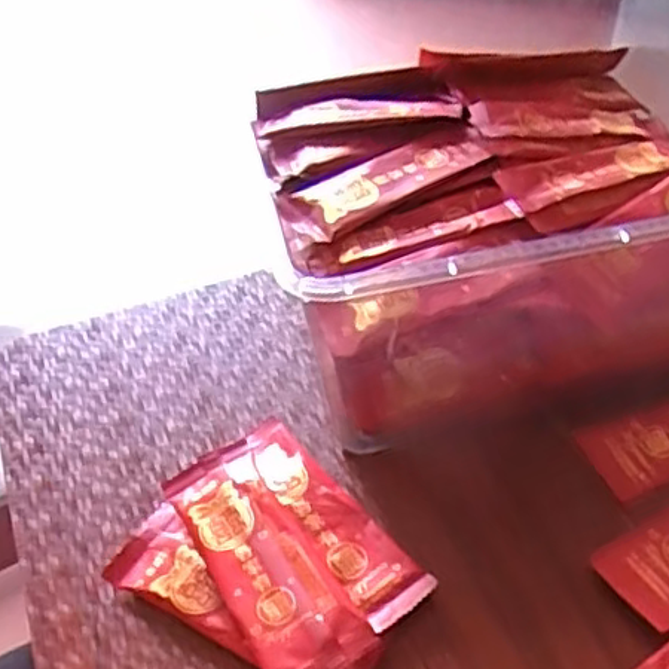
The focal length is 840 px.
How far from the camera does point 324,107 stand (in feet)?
1.79

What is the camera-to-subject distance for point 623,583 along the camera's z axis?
0.38 m

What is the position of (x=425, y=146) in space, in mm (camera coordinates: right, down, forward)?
(55, -113, 508)

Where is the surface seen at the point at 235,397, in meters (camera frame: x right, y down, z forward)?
(-0.056, 0.037, 0.490)

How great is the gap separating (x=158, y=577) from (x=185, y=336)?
0.17m

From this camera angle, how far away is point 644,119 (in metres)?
0.56

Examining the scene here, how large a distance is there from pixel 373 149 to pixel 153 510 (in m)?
0.25

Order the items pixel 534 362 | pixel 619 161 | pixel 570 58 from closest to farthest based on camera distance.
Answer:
1. pixel 534 362
2. pixel 619 161
3. pixel 570 58

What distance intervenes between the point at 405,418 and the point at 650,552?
13.8 cm

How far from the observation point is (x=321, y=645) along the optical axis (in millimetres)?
358

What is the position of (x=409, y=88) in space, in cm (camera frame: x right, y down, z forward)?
(5.1, -16.5, 56.6)

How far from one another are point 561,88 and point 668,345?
0.707 ft

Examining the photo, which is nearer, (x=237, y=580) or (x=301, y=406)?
(x=237, y=580)

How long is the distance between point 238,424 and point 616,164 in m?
0.27

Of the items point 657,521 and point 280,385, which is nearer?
point 657,521

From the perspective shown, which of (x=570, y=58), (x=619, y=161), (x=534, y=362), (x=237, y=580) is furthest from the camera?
(x=570, y=58)

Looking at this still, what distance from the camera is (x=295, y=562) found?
1.256 feet

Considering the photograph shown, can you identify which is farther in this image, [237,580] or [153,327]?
[153,327]

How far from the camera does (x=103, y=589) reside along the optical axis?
40.5cm

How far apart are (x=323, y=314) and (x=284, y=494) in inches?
3.67

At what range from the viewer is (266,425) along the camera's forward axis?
459 millimetres

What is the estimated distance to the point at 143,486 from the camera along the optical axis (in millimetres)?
449

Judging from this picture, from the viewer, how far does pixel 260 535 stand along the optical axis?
1.300 feet
